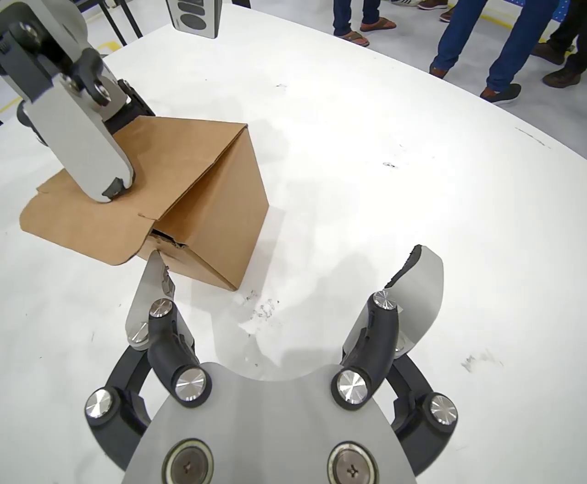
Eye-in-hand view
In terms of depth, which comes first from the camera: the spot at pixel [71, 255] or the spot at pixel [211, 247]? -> the spot at pixel [211, 247]
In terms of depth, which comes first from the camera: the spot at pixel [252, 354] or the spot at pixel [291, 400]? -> the spot at pixel [291, 400]
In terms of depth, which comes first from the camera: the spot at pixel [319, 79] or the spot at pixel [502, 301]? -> the spot at pixel [502, 301]
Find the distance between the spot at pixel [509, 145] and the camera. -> roughly 0.191 m
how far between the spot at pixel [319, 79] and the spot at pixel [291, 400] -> roughly 0.324 m
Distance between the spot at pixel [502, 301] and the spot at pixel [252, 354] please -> roughly 0.171 m
